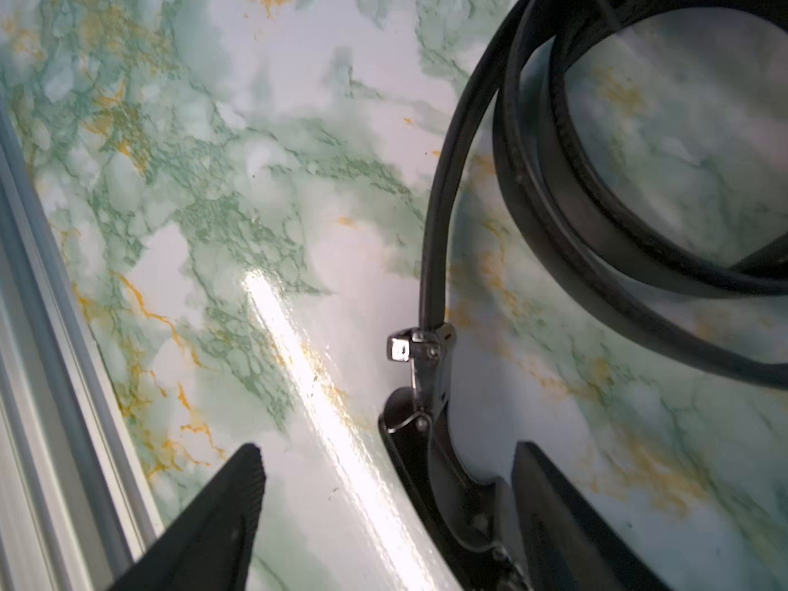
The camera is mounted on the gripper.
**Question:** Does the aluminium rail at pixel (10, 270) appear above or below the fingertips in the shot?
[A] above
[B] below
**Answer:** A

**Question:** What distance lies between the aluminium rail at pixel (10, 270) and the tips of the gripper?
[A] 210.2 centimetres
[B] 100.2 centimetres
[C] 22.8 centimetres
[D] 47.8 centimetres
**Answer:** C

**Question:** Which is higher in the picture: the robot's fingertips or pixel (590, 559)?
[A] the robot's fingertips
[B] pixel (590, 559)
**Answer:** A

